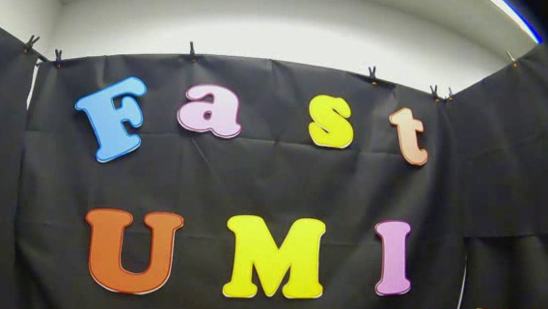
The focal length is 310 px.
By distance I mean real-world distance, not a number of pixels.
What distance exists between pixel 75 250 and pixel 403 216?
1150 millimetres

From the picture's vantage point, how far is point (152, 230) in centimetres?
84.9

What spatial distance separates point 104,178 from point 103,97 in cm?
36.4

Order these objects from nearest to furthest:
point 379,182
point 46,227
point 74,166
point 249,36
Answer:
point 46,227 → point 74,166 → point 379,182 → point 249,36

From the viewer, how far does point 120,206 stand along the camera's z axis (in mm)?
855

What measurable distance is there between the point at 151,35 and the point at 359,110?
4.413 feet

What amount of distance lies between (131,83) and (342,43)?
130.2cm

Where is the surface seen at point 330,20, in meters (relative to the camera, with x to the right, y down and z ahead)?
(0.473, -1.012, 1.887)

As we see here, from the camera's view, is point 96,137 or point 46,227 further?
point 96,137

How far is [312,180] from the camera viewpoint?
3.488 feet

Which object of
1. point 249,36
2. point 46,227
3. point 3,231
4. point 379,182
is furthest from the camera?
point 249,36

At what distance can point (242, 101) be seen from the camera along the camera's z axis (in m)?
1.123

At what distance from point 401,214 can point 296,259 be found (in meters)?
0.449

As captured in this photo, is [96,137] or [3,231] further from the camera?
[96,137]

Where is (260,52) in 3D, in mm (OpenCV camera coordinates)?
(-17, -505, 1306)

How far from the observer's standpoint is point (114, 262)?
0.772m

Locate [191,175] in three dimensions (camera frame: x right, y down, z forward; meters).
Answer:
(-0.263, 0.075, 0.957)

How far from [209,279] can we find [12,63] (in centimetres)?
113.9

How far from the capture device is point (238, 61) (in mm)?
1199

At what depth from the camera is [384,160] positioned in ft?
3.731

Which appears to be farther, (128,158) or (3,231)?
(128,158)

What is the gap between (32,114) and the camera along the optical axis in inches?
34.97

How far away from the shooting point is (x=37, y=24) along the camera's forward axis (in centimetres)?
146.3
